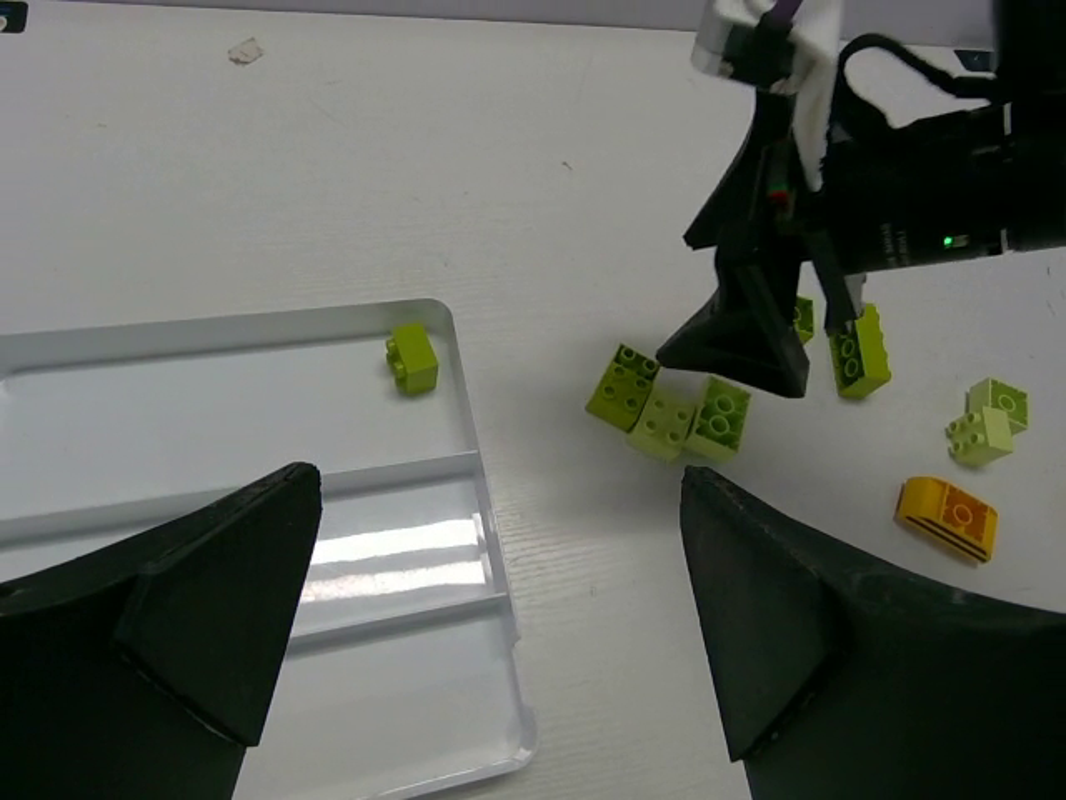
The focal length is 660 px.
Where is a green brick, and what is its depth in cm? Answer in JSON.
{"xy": [860, 357], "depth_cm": 45.9}
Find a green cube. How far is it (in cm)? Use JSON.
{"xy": [408, 350], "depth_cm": 39.1}
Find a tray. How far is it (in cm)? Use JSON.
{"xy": [130, 424], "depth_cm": 37.2}
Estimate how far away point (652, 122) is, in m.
0.558
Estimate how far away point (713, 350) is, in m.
0.320
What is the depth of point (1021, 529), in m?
0.454
